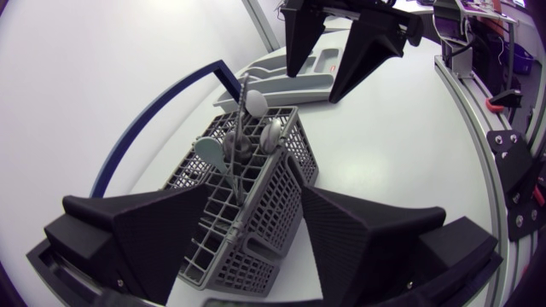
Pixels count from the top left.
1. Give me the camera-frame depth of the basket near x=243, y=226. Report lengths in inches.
5.7 inches
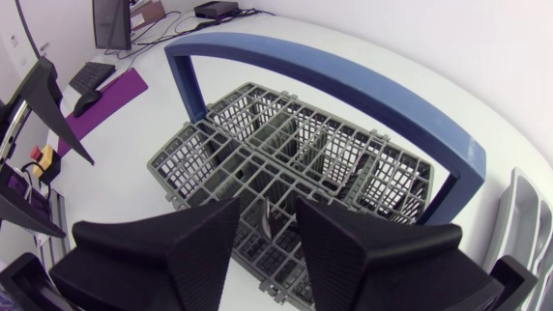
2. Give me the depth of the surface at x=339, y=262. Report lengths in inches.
2.2 inches
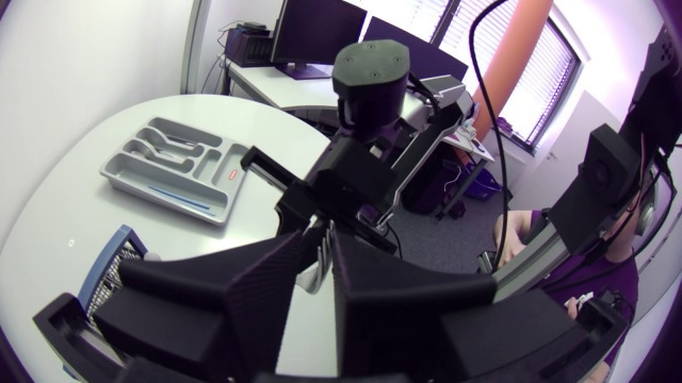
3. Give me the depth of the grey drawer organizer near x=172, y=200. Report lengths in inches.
16.9 inches
